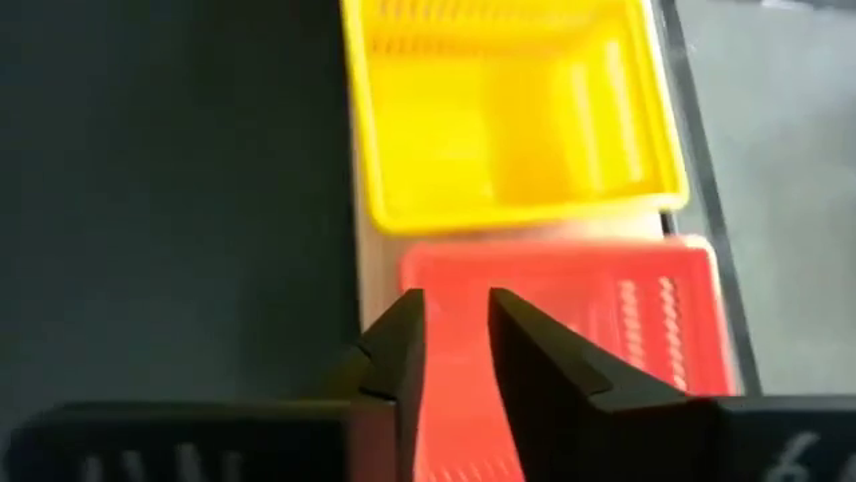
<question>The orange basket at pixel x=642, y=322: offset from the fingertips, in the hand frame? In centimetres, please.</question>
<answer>right 10.6 centimeters, down 6.7 centimeters, forward 10.9 centimeters</answer>
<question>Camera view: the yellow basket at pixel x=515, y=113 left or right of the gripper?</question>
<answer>right</answer>
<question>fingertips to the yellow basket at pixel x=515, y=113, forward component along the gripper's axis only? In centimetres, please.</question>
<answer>20.3 centimeters</answer>
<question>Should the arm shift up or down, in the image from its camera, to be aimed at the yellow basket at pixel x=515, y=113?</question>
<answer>up</answer>
